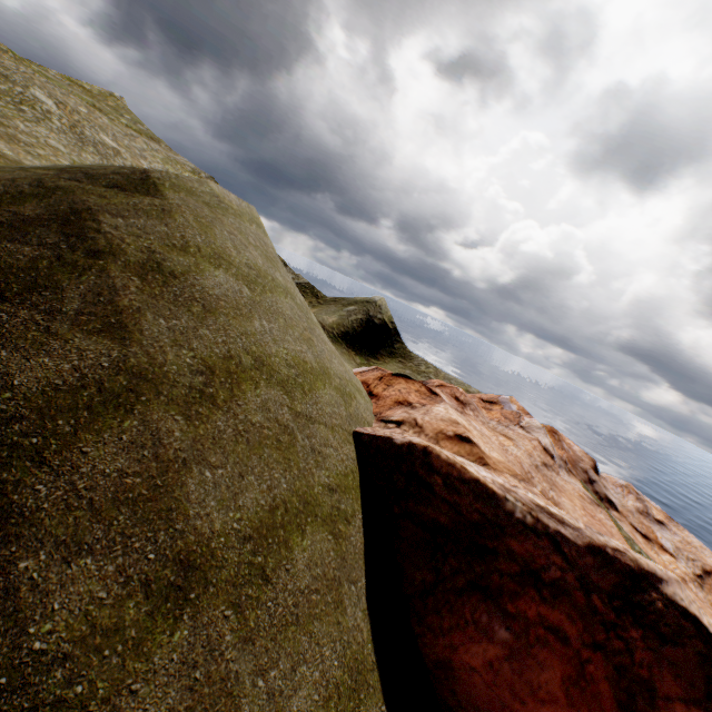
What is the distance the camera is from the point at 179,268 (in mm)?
9133

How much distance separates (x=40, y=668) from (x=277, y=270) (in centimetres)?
1141

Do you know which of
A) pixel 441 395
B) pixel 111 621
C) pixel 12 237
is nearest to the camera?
pixel 111 621

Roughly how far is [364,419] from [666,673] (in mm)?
10498

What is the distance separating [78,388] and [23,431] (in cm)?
100

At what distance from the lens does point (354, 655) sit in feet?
26.5

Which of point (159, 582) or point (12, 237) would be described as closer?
point (159, 582)

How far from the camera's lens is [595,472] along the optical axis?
27109mm

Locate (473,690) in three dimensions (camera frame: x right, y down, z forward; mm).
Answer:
(3096, 8818, 9391)

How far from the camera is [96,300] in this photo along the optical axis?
7457 millimetres

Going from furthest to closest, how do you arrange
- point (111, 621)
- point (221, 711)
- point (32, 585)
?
point (221, 711), point (111, 621), point (32, 585)

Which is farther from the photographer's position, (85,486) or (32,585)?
(85,486)

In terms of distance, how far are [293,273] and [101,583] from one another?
118 feet

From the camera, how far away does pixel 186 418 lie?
7.36 metres

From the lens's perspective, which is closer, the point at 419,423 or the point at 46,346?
the point at 46,346

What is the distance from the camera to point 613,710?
922 cm

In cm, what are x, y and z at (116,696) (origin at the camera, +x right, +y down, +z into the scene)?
(-336, 479, 500)

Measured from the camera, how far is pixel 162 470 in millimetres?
6605

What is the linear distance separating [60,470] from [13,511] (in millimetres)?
724

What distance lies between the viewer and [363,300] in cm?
3353

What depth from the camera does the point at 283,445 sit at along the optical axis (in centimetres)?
891

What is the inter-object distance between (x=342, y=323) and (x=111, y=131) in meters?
28.8

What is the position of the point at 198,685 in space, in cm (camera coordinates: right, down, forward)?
(-251, 526, 567)
